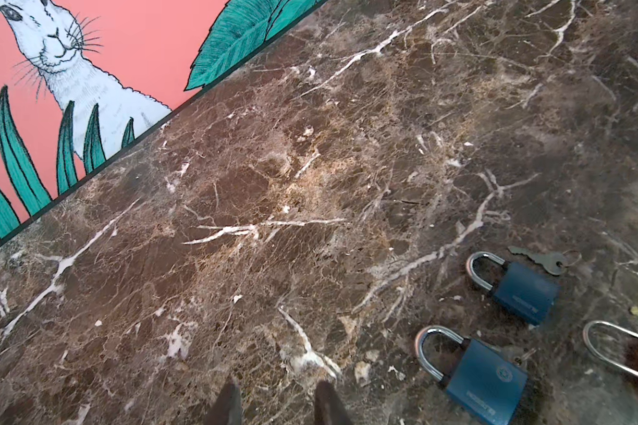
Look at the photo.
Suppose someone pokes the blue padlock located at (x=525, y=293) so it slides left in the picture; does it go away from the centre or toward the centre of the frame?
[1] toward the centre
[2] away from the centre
1
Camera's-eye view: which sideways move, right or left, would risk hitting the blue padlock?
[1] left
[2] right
2
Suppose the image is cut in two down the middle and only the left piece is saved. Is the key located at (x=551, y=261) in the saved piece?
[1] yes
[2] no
2
